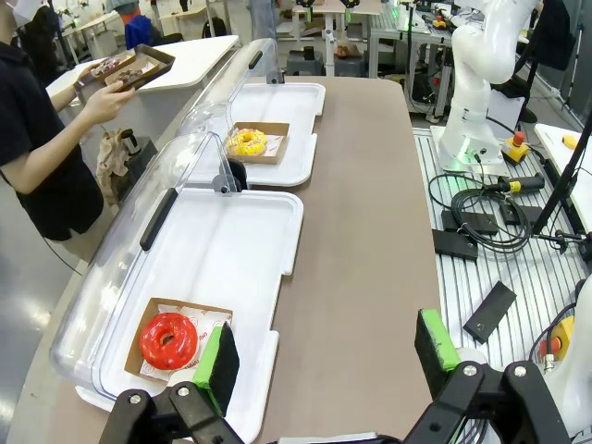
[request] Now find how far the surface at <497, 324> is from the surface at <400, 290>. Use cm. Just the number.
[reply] 27.6
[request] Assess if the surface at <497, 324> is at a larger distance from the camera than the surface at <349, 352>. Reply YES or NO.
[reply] YES
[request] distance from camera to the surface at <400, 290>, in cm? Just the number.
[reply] 51.4
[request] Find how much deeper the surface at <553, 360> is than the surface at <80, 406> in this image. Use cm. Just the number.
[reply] 7.0
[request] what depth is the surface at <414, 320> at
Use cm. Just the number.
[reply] 48.0
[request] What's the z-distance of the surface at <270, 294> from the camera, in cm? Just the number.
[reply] 51.0
